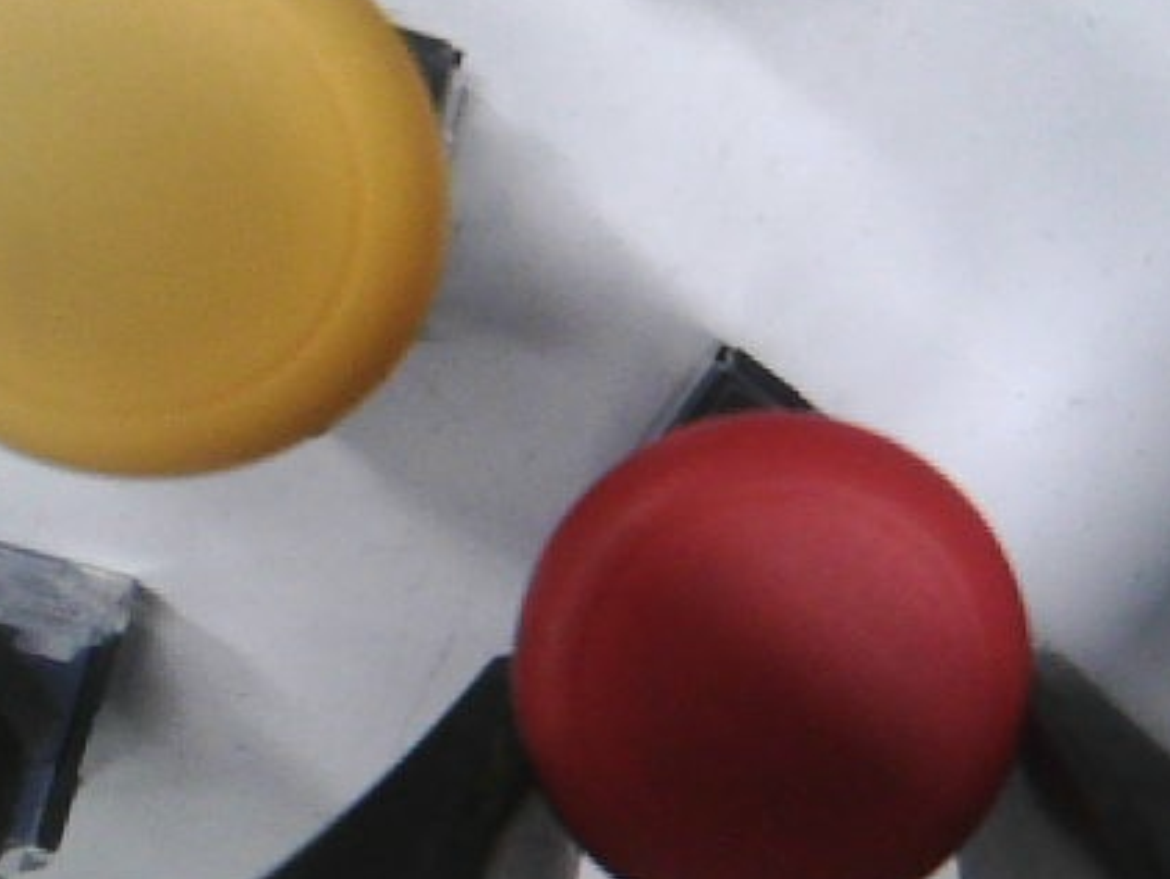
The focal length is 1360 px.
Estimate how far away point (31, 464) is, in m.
0.160
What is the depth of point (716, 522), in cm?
9.9
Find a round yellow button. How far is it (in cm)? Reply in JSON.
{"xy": [162, 176], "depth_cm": 8.6}
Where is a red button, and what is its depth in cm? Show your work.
Position in the image: (777, 658)
Endpoints: (517, 669), (1029, 669)
Span in pixels = 1029 − 517 = 512 px
Actual span ≈ 3.9 cm
Distance = focal length × actual span / span in pixels = 1360 × 3.9 / 512 = 10.4 cm
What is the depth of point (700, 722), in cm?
9.9
